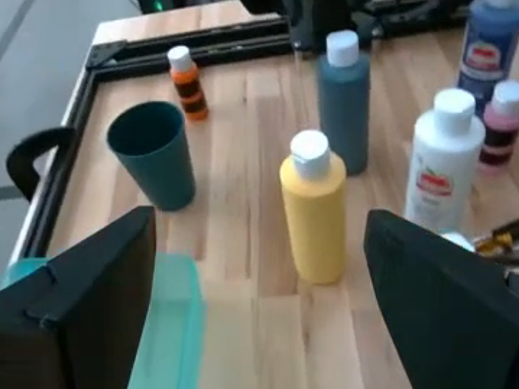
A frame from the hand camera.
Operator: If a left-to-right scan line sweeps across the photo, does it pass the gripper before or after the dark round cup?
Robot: after
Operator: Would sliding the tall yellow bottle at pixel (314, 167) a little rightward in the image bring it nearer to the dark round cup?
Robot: no
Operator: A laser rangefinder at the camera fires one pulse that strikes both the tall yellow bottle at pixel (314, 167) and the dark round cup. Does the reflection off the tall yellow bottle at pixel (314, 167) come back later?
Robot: no
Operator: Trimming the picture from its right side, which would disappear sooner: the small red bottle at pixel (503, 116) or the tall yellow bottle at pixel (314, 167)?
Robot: the small red bottle
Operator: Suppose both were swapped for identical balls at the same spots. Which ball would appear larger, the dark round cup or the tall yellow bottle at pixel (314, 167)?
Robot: the tall yellow bottle
